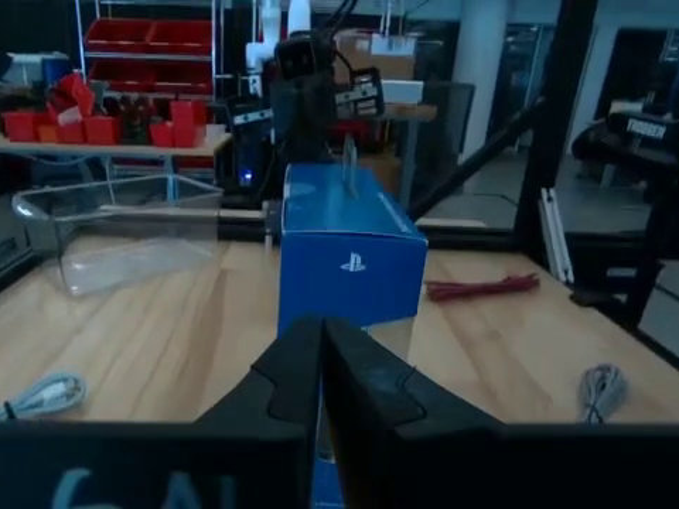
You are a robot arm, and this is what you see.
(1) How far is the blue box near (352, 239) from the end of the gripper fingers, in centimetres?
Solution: 9.7 cm
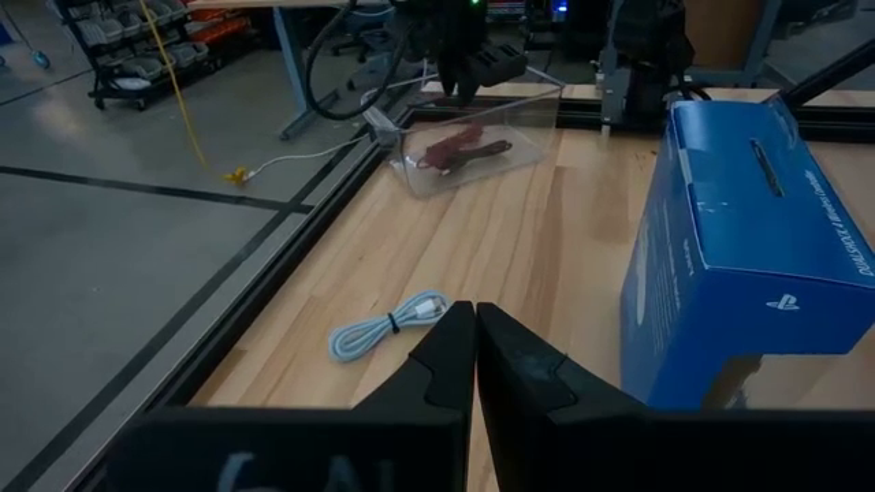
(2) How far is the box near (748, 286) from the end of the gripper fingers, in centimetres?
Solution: 13.3 cm
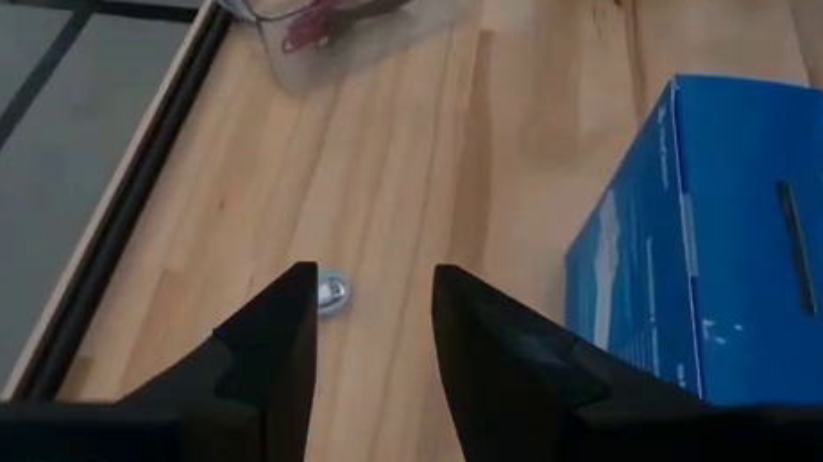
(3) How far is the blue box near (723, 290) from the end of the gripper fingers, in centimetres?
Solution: 17.2 cm
